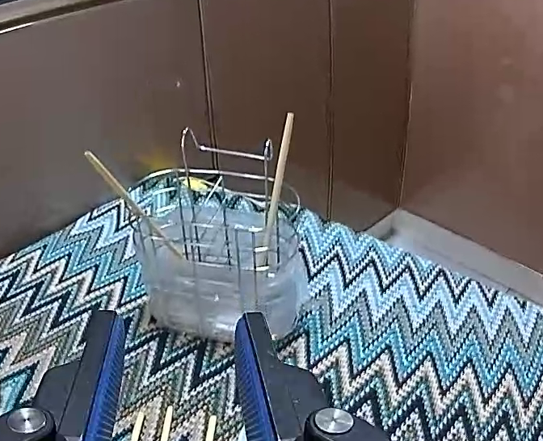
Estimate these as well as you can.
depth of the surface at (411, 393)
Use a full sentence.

The camera's distance to the surface at (411, 393) comes out to 0.392 meters.

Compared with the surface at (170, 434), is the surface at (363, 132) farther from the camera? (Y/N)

Y

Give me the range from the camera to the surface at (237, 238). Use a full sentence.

Measured from the camera, the surface at (237, 238) is 0.414 meters away.

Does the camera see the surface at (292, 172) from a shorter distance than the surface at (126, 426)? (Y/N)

N

